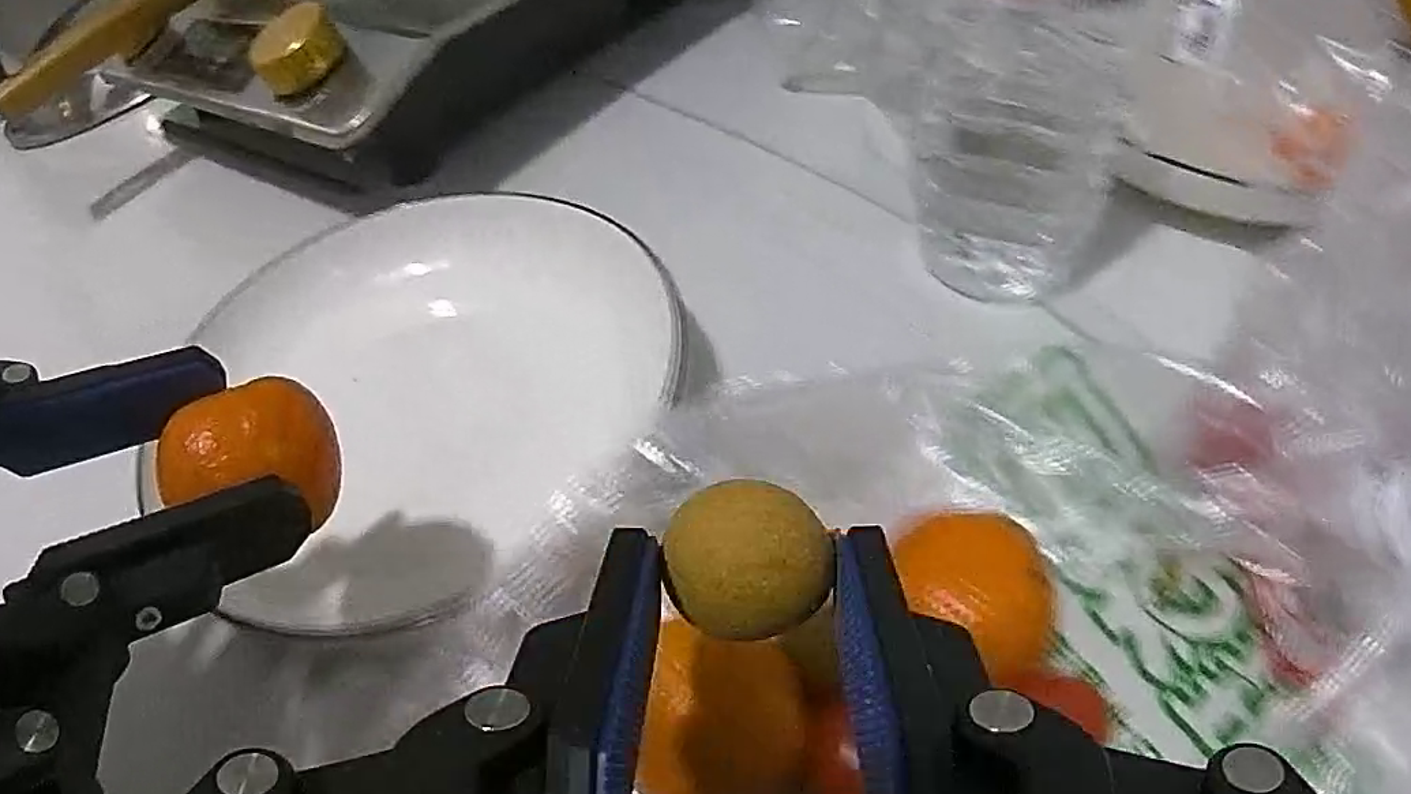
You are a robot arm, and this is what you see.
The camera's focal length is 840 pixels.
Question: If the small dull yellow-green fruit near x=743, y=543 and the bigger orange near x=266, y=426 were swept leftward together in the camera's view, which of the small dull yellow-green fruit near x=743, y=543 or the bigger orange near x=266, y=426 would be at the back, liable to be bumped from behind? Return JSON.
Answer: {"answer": "the small dull yellow-green fruit"}

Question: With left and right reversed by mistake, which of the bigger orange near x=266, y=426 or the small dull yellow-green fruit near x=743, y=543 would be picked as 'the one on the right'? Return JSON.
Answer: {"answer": "the bigger orange"}

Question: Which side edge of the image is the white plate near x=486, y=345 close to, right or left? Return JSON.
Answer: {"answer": "left"}

